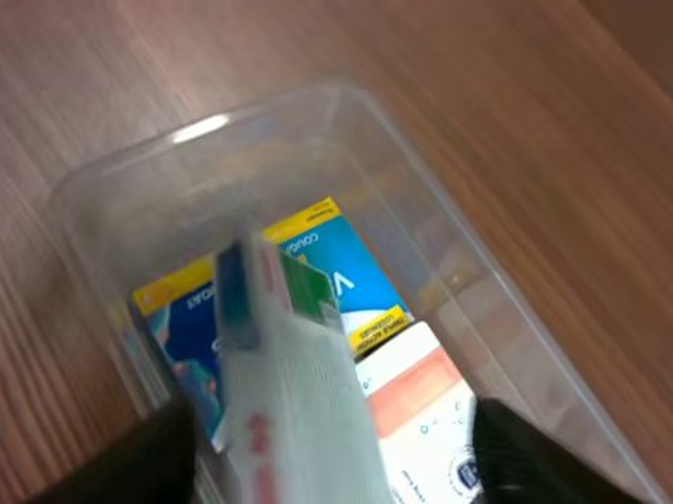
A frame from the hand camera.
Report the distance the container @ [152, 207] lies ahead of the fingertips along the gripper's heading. 0.170 meters
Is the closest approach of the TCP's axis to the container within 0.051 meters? No
